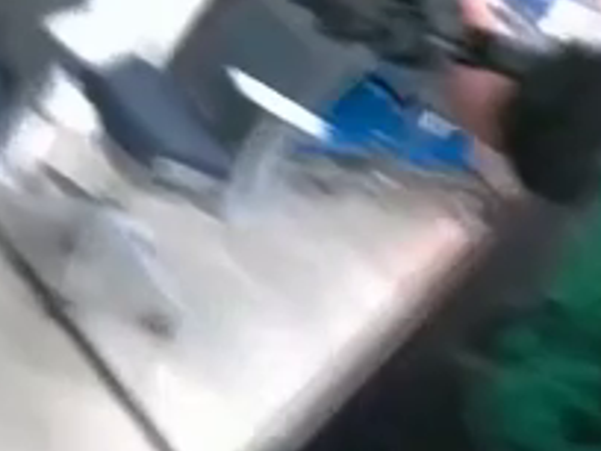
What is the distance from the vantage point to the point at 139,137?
2.08 m

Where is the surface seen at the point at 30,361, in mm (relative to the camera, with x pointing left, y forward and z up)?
(589, 2012, -294)

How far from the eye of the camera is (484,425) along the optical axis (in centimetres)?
72.5

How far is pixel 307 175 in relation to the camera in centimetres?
368.6

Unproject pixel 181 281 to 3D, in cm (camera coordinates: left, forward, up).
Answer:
(34.8, 272.5, -16.4)

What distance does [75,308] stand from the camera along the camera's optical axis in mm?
2263

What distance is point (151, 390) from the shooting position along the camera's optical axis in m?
2.19

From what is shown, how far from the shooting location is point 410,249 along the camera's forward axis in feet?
12.28

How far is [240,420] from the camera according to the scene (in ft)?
7.72

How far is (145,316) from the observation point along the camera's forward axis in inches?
96.13

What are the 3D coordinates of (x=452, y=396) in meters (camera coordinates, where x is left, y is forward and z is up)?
(-0.118, 0.759, -0.136)

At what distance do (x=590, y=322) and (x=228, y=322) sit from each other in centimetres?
210.4

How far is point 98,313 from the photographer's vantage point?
229.9 centimetres
